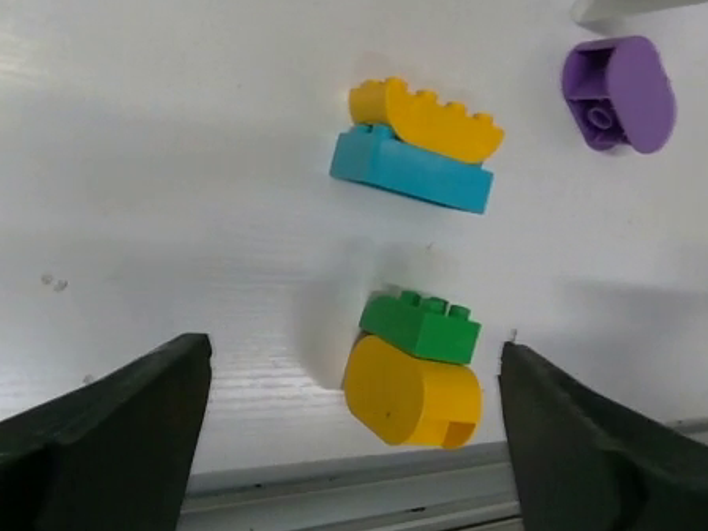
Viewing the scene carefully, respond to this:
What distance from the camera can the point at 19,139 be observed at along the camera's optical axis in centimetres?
21.4

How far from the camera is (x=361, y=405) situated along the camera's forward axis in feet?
0.917

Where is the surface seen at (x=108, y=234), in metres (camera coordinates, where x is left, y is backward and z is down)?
(0.091, -0.234, -0.011)

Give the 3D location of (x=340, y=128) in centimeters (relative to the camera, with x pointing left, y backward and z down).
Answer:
(0.6, -26.9, -5.8)

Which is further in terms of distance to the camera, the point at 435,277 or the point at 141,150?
the point at 435,277

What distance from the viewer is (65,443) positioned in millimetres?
83

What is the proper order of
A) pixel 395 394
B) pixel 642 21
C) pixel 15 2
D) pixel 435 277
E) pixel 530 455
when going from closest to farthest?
1. pixel 530 455
2. pixel 15 2
3. pixel 395 394
4. pixel 435 277
5. pixel 642 21

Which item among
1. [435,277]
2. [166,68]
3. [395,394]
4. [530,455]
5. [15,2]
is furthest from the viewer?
[435,277]

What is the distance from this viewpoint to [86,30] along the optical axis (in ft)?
0.713

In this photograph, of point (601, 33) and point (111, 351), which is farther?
point (601, 33)

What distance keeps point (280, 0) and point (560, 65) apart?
154 millimetres

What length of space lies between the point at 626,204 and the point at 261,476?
0.258m

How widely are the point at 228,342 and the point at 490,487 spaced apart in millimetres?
204

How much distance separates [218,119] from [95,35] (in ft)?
0.165

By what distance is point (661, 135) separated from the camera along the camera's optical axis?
1.051 feet

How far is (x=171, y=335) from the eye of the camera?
253 millimetres

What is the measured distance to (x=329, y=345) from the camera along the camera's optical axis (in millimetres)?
289

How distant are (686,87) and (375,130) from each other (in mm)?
233

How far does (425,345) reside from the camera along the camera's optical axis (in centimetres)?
25.6

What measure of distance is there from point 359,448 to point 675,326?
24.8 centimetres

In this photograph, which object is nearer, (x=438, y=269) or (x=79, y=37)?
(x=79, y=37)

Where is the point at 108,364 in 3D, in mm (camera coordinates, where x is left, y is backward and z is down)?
(96, -244, 39)

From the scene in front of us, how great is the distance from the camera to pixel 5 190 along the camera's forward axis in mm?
216
